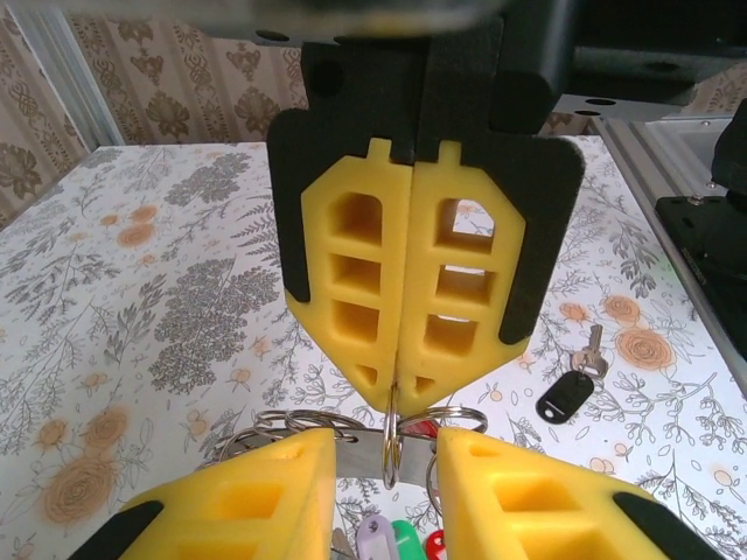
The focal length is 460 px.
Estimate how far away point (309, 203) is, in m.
0.08
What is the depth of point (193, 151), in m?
0.63
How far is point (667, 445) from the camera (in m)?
0.28
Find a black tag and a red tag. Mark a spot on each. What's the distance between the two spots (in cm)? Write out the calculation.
Black tag: pixel (572, 390), depth ≈ 31.3 cm
Red tag: pixel (434, 543), depth ≈ 25.0 cm
Difference in the image plane ≈ 12.5 cm
Depth difference = 31.3 − 25.0 = 6.3 cm
Distance = √(difference in the image plane² + depth difference²) = √(12.5² + 6.3²) = 14.0 cm
